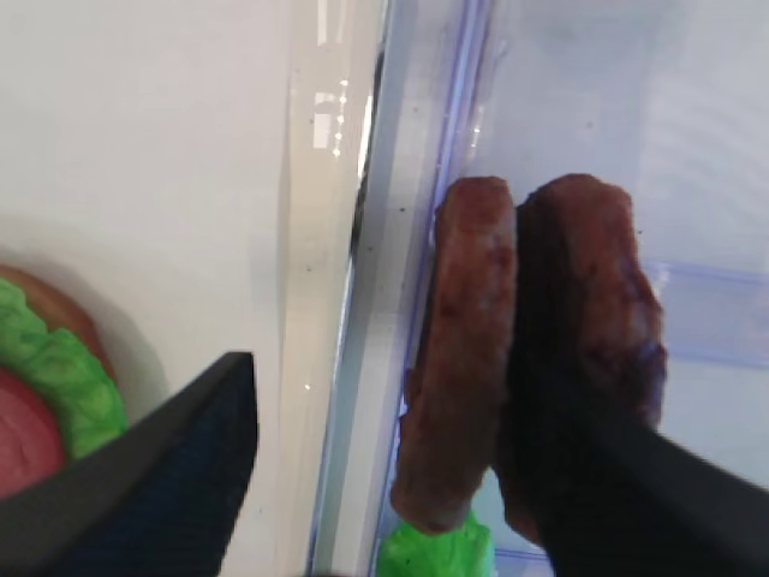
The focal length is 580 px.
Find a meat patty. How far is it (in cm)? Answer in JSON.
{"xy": [454, 387], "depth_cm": 11.0}
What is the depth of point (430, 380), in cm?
11.4
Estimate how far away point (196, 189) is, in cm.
18.9
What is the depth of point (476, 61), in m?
0.180
